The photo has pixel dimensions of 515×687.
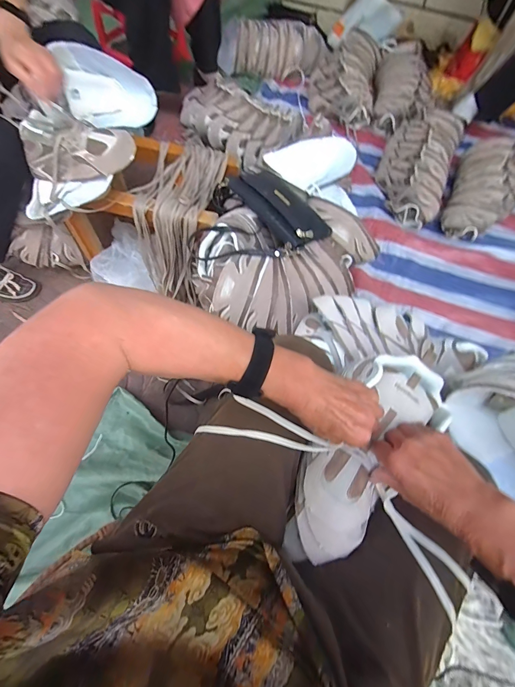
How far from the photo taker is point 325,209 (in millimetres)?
734

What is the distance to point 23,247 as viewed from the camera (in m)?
0.858

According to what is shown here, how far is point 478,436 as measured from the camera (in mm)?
493

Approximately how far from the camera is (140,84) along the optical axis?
77.7cm

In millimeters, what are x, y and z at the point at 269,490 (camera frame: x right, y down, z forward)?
(15, 184, 422)

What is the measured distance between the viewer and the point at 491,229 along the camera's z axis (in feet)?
3.828

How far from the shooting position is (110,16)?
4.420ft

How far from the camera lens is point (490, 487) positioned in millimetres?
308

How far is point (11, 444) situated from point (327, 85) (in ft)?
5.511

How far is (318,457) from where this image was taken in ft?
1.440

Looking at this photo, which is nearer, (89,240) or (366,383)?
(366,383)

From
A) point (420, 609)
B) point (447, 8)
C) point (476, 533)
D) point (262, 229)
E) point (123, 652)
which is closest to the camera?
point (123, 652)

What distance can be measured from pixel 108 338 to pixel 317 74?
1.596 meters

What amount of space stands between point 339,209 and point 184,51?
4.011ft

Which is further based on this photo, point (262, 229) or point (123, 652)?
point (262, 229)

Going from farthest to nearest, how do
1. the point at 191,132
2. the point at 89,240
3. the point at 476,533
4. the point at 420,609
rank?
the point at 191,132 → the point at 89,240 → the point at 420,609 → the point at 476,533

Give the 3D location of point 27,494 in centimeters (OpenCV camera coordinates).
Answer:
(-12.3, 8.1, 18.0)

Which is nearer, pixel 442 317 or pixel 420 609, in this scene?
pixel 420 609

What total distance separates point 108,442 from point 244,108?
1105 mm

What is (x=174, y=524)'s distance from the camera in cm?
39.6

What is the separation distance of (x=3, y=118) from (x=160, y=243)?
368mm

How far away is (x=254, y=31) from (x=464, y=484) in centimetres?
168.4

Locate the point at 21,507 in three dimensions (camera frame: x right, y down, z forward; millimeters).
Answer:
(-125, 87, 178)
